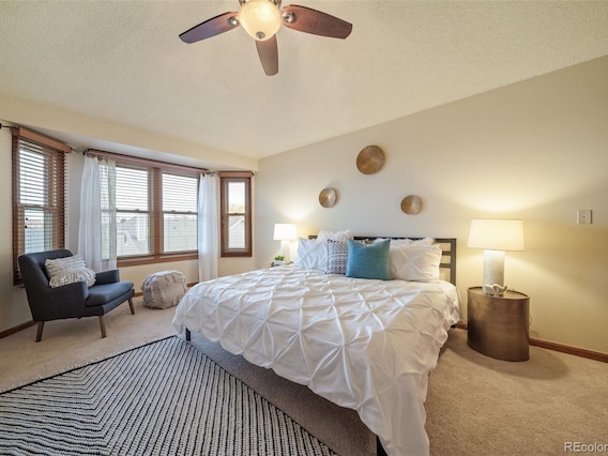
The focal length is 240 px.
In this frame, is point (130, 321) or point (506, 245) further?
point (130, 321)

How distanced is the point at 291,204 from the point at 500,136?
2.96 meters

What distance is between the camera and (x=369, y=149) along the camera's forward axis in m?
3.45

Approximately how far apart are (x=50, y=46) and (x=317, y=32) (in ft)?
6.84

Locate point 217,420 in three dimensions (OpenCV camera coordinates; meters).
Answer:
(-0.53, 1.18, 1.46)

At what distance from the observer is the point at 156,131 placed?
11.3 feet

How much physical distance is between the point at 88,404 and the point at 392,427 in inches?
74.7

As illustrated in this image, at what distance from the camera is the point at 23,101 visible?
251 cm

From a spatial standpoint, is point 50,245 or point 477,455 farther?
point 50,245

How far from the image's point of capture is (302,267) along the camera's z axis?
328 cm

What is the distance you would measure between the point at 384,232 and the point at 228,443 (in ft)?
9.25

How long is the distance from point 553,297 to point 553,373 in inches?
28.8

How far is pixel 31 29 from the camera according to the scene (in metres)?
1.63

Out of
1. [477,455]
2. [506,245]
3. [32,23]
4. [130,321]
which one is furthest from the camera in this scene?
[130,321]

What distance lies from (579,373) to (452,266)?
1.19 meters

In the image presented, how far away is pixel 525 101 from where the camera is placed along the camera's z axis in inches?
99.3

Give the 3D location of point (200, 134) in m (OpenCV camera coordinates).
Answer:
(-1.57, -1.41, 3.59)

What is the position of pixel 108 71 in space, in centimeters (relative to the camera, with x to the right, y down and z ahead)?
(-176, -140, 208)

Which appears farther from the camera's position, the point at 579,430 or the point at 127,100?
the point at 127,100

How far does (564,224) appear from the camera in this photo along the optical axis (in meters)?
2.39

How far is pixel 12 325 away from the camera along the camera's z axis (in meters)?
2.55

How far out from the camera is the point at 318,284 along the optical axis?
7.76 ft

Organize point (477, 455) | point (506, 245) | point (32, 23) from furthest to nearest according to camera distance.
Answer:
point (506, 245) → point (32, 23) → point (477, 455)
